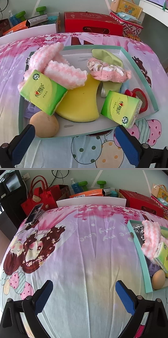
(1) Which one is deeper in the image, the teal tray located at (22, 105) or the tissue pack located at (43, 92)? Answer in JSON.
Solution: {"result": "teal tray"}
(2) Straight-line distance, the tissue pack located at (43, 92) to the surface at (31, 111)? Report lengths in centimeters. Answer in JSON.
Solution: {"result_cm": 5.5}
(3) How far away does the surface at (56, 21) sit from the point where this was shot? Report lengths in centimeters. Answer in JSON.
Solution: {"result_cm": 41.1}
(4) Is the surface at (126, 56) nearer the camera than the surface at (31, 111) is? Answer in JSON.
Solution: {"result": false}
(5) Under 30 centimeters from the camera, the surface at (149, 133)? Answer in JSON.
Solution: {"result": true}
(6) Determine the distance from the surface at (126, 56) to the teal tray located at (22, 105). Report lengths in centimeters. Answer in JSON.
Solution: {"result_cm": 31.6}
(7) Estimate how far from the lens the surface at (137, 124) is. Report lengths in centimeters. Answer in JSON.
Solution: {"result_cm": 17.5}
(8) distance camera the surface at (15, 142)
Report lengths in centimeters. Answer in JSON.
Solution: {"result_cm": 5.6}
